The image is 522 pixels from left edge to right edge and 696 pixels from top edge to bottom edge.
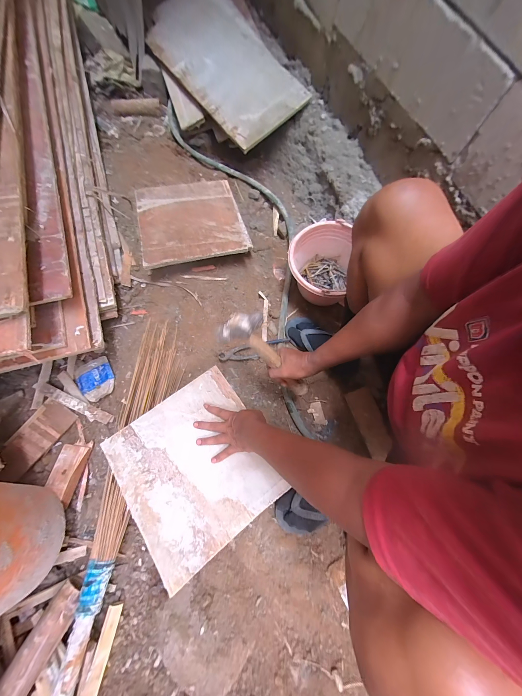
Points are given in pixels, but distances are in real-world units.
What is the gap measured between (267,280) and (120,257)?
0.51m

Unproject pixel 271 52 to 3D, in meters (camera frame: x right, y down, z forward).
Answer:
(0.040, -1.173, 0.983)

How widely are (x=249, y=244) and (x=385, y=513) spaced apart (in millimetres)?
797

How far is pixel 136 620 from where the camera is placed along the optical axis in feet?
1.80

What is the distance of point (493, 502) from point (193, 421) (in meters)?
0.51

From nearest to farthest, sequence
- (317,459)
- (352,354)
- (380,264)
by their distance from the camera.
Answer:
(317,459)
(380,264)
(352,354)

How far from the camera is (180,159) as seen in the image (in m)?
1.08

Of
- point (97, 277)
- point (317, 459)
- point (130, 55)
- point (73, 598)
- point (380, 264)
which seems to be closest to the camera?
point (317, 459)

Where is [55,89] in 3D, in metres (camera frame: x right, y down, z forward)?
(-0.698, -0.878, 0.842)

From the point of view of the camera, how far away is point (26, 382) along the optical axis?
69.2 cm

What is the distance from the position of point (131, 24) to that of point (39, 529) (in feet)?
6.74

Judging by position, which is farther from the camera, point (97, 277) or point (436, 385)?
point (97, 277)

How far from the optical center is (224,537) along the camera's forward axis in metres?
0.48

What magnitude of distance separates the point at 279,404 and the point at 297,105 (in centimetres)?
106.9

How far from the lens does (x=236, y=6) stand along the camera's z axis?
104.3 cm

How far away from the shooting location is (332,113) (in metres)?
0.88

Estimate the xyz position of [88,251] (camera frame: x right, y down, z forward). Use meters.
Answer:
(-0.496, -0.278, 0.711)

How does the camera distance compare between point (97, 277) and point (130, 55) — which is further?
point (130, 55)

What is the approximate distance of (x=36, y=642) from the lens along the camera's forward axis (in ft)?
1.51

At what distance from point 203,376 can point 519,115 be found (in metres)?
0.82

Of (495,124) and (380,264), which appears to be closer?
(380,264)

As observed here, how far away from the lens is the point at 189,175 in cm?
104.0

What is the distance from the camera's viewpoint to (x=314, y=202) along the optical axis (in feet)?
3.32
